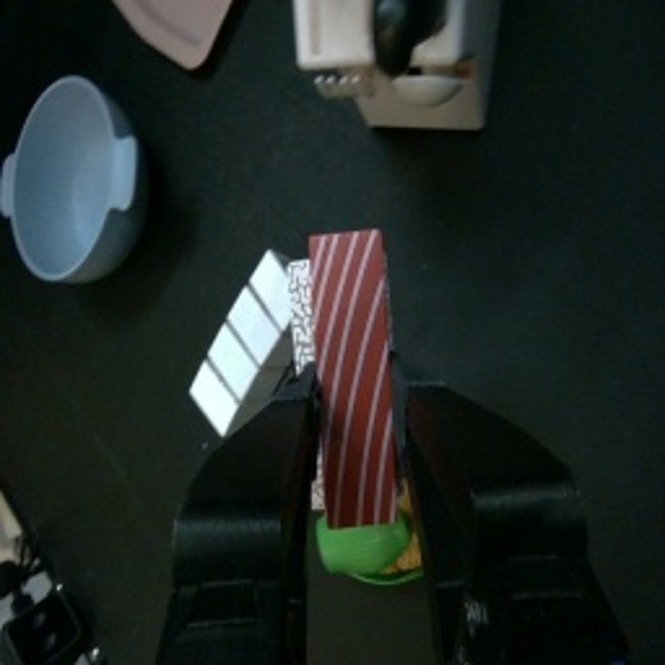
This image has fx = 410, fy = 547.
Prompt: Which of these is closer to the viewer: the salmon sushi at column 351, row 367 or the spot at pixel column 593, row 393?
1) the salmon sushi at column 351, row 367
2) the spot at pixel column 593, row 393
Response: 1) the salmon sushi at column 351, row 367

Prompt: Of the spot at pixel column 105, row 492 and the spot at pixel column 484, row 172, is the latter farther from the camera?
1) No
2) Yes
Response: 1) No

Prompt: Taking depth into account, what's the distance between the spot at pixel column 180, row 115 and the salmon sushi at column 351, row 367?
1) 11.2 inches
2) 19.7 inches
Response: 1) 11.2 inches

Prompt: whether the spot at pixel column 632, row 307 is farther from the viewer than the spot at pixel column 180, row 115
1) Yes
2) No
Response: 2) No

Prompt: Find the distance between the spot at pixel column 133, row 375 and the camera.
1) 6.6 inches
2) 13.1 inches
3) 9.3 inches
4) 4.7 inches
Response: 2) 13.1 inches

